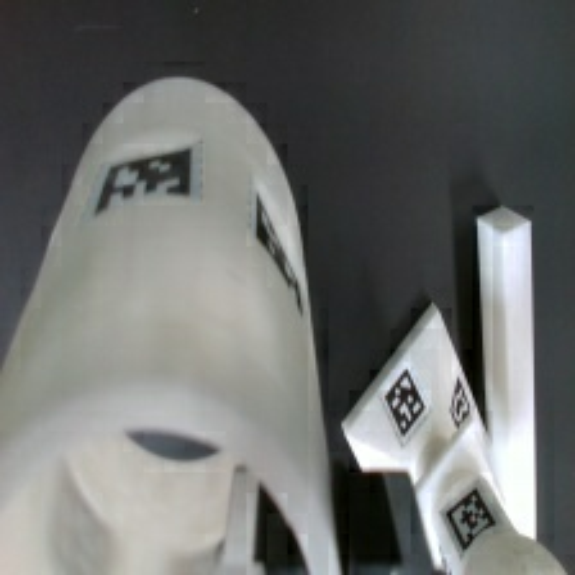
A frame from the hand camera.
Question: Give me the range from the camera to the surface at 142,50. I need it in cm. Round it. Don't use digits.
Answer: Twenty-five centimetres.

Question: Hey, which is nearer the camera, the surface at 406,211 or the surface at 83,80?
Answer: The surface at 83,80.

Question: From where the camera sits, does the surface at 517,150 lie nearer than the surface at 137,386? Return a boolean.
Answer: False

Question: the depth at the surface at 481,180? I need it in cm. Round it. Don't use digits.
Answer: Twenty-nine centimetres.

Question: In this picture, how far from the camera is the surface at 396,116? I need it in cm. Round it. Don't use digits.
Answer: Twenty-eight centimetres.

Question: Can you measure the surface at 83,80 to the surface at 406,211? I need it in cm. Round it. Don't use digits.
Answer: Twenty-two centimetres.

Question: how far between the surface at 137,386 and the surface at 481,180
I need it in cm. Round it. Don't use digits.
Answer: Twenty-eight centimetres.

